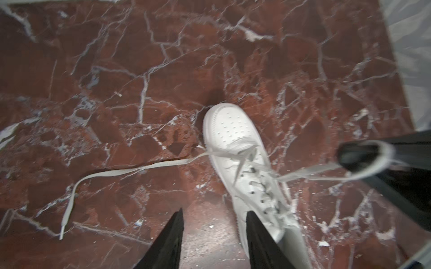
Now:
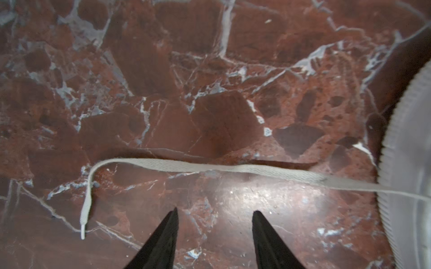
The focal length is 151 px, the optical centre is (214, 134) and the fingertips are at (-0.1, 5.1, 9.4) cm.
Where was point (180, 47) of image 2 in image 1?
[123, 122]
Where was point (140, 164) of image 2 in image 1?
[104, 175]
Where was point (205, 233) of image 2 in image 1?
[144, 206]
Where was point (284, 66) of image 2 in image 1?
[164, 123]
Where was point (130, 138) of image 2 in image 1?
[99, 163]
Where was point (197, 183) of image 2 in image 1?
[136, 178]
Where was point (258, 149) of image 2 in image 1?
[161, 155]
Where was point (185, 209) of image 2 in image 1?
[131, 195]
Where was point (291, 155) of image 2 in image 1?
[175, 155]
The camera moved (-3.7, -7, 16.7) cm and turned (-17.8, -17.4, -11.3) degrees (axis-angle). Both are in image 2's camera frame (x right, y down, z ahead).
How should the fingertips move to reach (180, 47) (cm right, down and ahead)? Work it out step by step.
Match in image 1: (123, 122)
Lens distortion: small, but non-square pixels can throw off triangulation
Depth by eye ≈ 9.6 cm
Right of the camera ≈ -2.2 cm
Down from the camera ≈ -5.1 cm
From the fingertips = (right, down, depth) - fingertips = (-2.2, -5.1, 9.6) - (-0.1, 5.1, 9.4) = (-2.1, -10.2, 0.2) cm
Would closing now pinch that exact spot? no
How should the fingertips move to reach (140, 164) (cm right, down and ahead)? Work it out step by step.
Match in image 1: (104, 175)
Lens distortion: small
With the camera's turn undone = (104, 175) rotated by (17.8, 17.4, 11.3) degrees = (163, 110)
Parallax in y = 110 - 164 = -54 px
Pixels from centre = 110 - 134 = -24 px
Depth = (focal length * move down - pixels from centre * move ahead) / parallax = (151 * (-7) - (-24) * 16.7) / (-54) = (-1057 - (-400.8)) / (-54) = -656.2 / (-54) = 12.2 cm
Right of the camera = (x - centre x) * depth / focal length = (140 - 214) * 12.2 / 151 = -6.0 cm
Down from the camera = (y - centre y) * depth / focal length = (164 - 134) * 12.2 / 151 = 2.4 cm
From the fingertips = (right, down, depth) - fingertips = (-6.0, 2.4, 12.2) - (-0.1, 5.1, 9.4) = (-5.9, -2.7, 2.8) cm
Would closing now pinch that exact spot? no
